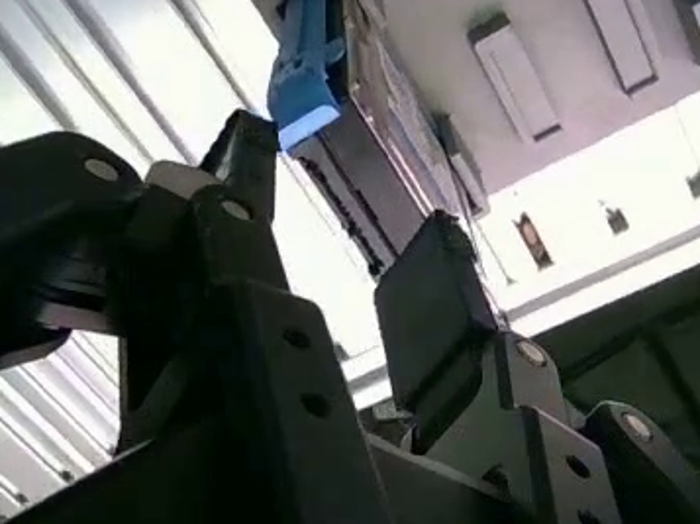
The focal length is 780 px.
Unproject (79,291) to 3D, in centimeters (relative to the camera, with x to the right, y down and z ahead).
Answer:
(-3.6, 0.4, 10.2)

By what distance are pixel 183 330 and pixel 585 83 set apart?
0.942ft

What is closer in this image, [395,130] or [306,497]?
[306,497]

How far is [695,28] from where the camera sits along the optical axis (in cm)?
31.8

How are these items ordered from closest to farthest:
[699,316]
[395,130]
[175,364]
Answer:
[175,364] < [395,130] < [699,316]

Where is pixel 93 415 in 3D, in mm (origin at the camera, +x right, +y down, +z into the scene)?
(-154, 92, 458)

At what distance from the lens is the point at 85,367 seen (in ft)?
1.438

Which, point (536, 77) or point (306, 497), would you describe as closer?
point (306, 497)

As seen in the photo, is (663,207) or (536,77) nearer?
(536,77)

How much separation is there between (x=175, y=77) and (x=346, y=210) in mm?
174

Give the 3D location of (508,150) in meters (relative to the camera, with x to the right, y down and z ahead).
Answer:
(0.072, -0.051, 0.360)

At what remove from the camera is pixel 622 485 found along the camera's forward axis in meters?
0.111

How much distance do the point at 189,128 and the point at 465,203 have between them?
13.4cm

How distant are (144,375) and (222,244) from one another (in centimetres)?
2.0

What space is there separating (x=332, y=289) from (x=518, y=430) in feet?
1.034

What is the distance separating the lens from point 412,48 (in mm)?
333

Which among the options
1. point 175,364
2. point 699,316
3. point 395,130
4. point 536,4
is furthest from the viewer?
point 699,316

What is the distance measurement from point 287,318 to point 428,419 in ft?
0.146

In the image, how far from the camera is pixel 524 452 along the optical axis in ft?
0.310

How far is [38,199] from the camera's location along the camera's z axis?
0.301 feet

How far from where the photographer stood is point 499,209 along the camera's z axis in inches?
15.35

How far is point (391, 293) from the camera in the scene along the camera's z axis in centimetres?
15.2

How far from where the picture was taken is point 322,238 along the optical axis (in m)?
0.396
